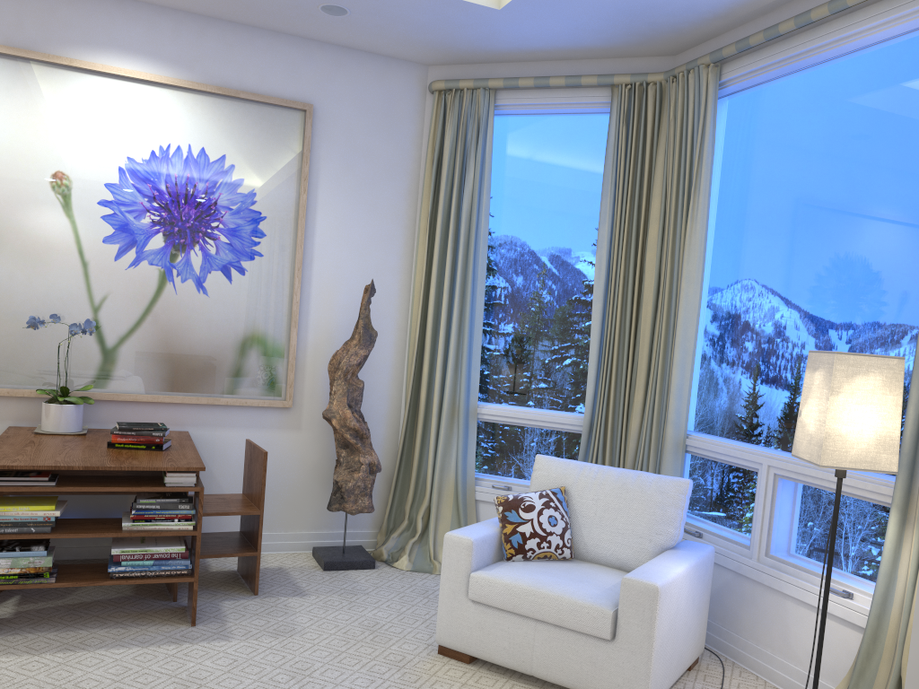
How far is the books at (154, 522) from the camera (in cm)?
297.2
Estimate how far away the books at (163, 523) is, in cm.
297.1
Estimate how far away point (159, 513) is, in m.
2.956
